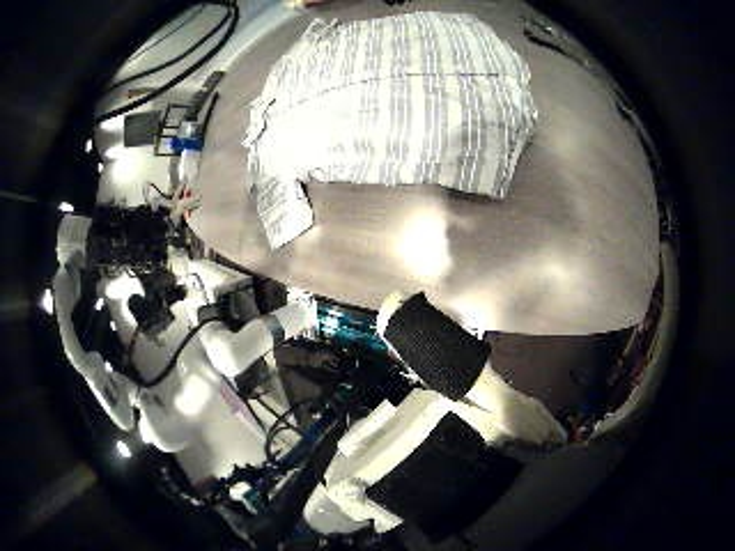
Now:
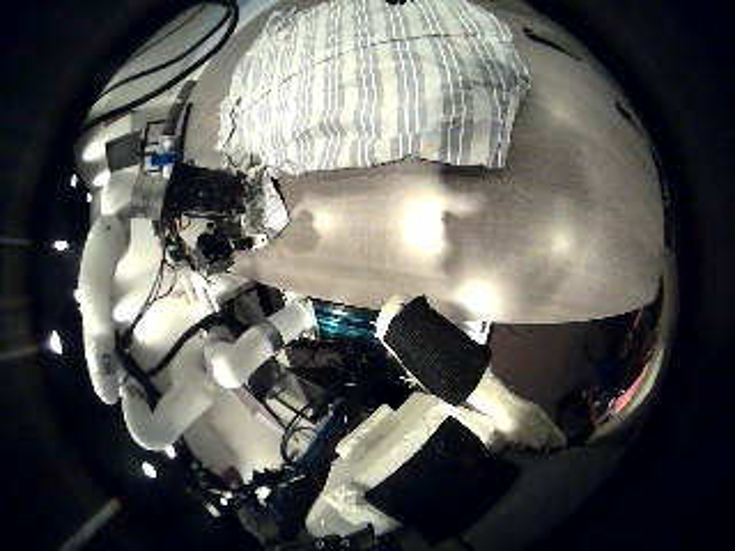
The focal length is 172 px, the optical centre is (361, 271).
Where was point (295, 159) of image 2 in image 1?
[325, 168]
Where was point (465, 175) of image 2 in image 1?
[470, 201]
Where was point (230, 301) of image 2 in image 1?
[227, 295]
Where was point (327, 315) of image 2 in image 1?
[327, 316]
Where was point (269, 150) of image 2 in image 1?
[300, 156]
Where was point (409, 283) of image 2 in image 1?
[411, 287]
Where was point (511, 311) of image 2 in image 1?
[504, 321]
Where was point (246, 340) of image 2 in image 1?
[250, 331]
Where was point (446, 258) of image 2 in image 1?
[447, 269]
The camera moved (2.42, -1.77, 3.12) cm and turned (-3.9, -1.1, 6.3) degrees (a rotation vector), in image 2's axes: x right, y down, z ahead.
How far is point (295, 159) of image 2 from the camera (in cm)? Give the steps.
Match in image 1: (325, 168)
Lens distortion: too large to triangulate
Depth by eye ≈ 26.5 cm
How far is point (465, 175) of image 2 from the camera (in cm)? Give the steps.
Match in image 1: (470, 201)
Lens distortion: too large to triangulate
Depth by eye ≈ 17.5 cm
